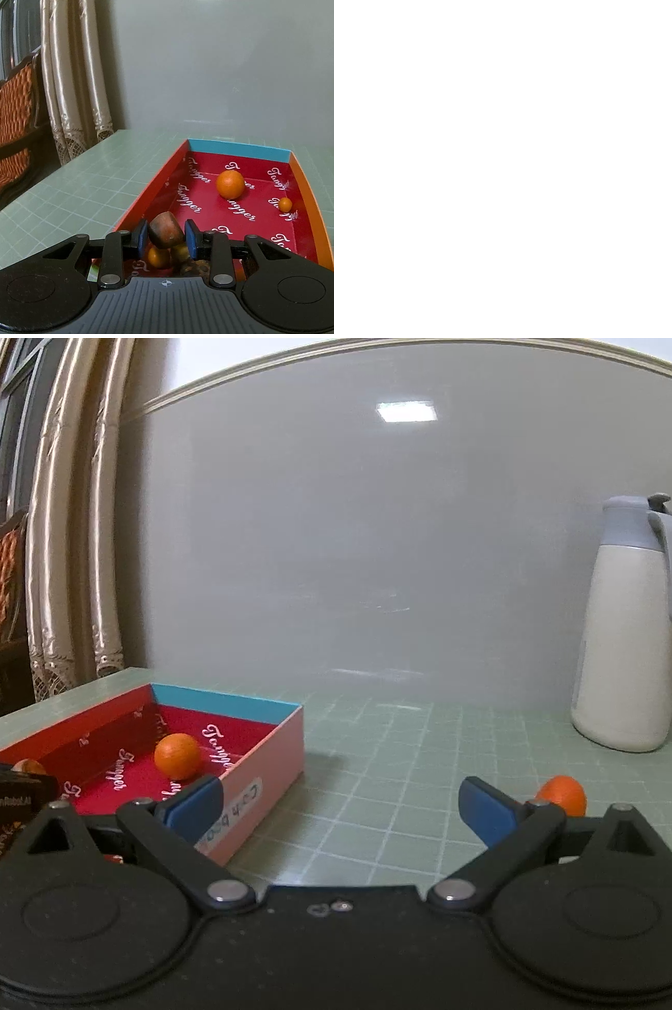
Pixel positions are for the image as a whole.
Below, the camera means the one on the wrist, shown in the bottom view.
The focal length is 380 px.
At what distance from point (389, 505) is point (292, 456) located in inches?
6.78

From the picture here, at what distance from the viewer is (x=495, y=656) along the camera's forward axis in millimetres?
471

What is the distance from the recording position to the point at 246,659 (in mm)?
615

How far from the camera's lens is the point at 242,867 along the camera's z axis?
0.201 metres

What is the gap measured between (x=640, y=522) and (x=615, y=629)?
0.115 metres

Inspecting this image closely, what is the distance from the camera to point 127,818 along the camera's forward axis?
7.5 centimetres

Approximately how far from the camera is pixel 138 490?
63.1cm

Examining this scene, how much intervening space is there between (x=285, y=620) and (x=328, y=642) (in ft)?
0.253

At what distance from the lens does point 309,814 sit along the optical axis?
0.840ft

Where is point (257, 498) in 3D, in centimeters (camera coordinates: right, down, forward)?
(-12.2, -27.2, 54.6)

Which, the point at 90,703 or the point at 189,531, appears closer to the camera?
the point at 90,703

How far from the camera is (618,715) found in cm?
31.3

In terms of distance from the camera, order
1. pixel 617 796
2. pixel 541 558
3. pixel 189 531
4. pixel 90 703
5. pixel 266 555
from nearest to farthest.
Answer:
pixel 617 796 → pixel 541 558 → pixel 90 703 → pixel 266 555 → pixel 189 531

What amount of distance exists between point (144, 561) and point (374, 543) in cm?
45.4

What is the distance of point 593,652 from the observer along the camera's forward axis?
0.337 metres

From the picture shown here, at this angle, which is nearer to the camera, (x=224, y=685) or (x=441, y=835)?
(x=441, y=835)

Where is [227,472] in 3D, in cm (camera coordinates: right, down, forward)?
(-17.8, -33.1, 55.5)

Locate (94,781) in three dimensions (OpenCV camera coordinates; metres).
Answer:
(-0.204, 0.088, 0.268)

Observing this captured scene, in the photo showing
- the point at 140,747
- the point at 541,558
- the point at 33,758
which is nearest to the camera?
the point at 33,758

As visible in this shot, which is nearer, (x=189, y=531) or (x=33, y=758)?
(x=33, y=758)

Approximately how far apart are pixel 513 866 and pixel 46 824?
10.2 cm

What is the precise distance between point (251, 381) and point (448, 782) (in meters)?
0.663

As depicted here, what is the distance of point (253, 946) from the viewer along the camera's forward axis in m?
0.043
